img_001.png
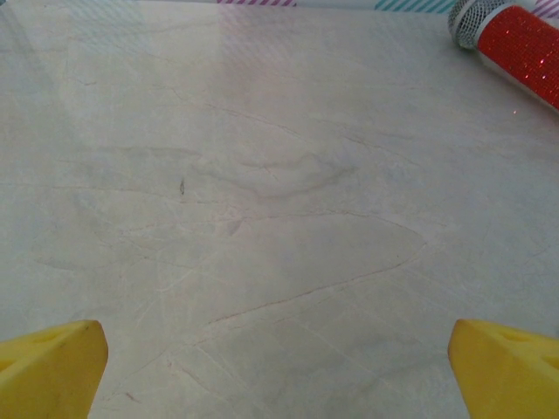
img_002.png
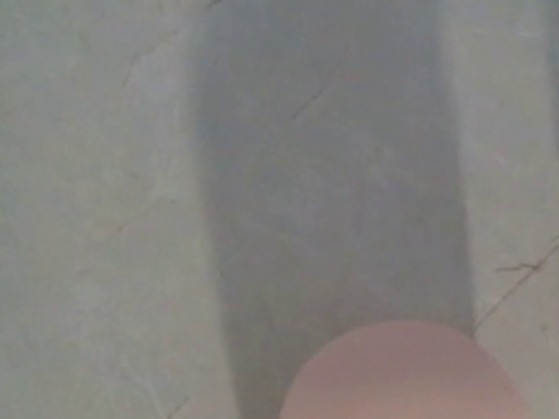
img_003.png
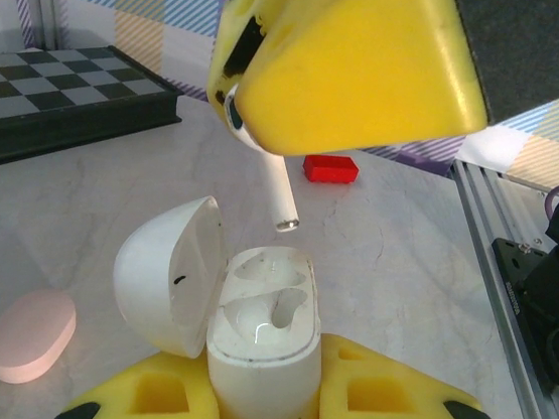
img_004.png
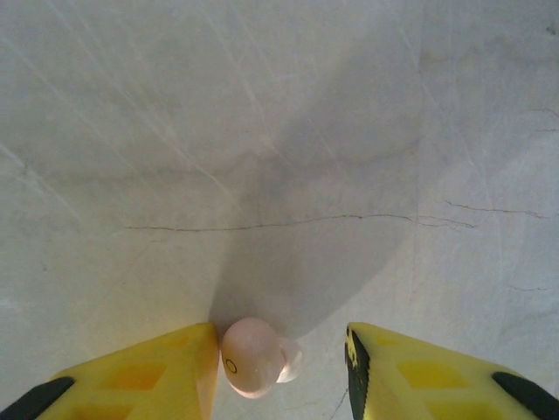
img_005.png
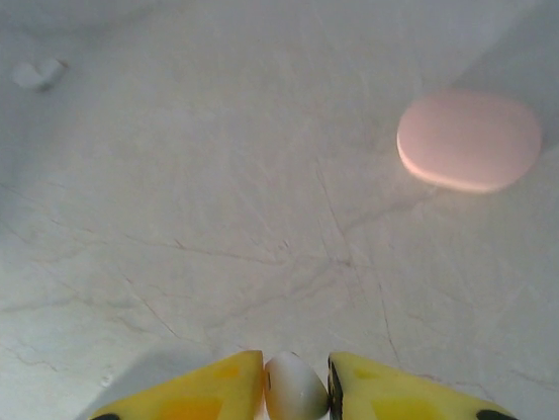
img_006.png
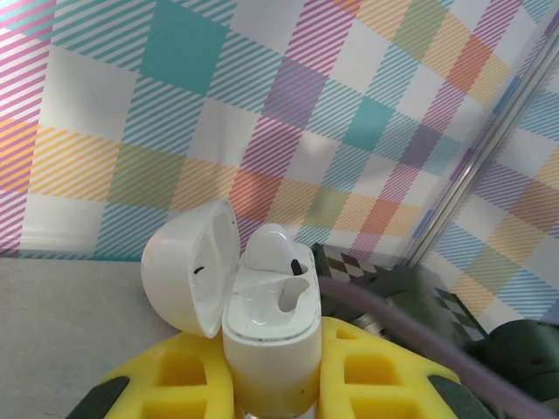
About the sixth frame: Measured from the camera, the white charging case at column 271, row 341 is 6 cm away.
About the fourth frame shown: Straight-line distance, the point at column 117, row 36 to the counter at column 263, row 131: 3 cm.
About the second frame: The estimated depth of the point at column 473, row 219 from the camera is 14 cm.
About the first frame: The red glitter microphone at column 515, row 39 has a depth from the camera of 26 cm.
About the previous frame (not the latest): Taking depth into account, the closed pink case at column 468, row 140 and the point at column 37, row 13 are 29 cm apart.
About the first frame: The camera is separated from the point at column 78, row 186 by 20 cm.
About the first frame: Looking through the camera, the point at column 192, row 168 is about 21 cm away.
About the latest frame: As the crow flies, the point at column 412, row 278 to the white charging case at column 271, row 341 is 16 cm.
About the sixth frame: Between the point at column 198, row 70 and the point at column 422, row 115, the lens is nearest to the point at column 198, row 70.
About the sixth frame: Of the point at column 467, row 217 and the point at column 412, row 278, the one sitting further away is the point at column 467, row 217.
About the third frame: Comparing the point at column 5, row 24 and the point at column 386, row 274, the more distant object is the point at column 5, row 24.
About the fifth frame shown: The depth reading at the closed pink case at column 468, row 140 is 17 cm.
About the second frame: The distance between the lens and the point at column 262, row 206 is 14 cm.
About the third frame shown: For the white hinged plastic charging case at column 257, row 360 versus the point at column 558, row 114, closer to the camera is the white hinged plastic charging case at column 257, row 360.
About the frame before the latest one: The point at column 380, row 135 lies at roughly 21 cm from the camera.
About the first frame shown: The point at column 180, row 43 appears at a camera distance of 31 cm.
